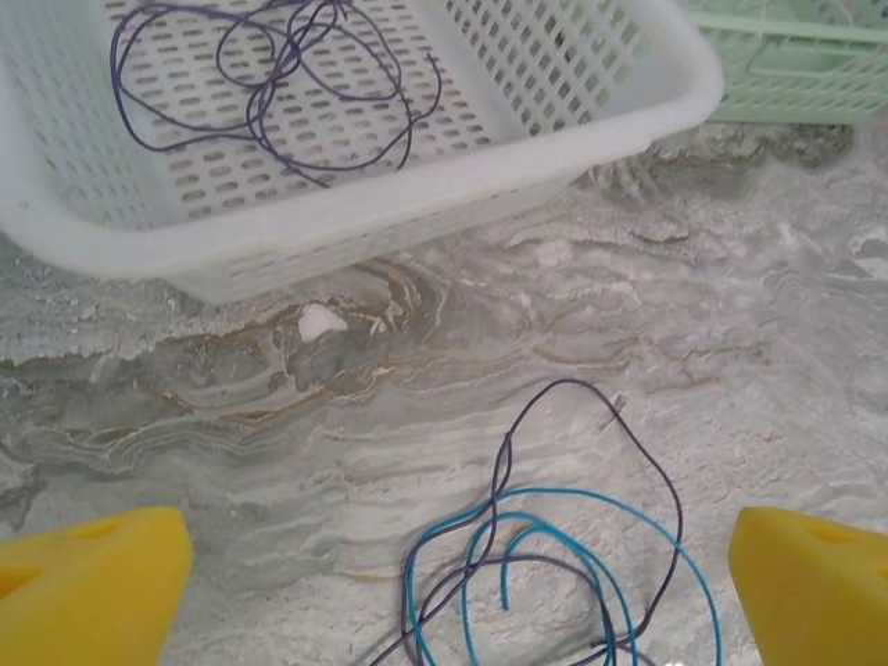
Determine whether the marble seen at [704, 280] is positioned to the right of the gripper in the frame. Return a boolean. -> True
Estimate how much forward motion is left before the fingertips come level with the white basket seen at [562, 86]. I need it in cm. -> 24
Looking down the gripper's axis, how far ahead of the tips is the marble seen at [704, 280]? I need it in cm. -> 23
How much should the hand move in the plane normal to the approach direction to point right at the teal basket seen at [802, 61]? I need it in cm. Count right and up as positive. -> 21, 8
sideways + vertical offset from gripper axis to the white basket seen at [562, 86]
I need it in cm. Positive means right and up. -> 5, 7
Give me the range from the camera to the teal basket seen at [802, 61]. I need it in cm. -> 33
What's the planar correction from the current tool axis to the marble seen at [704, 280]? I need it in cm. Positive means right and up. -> 14, -4
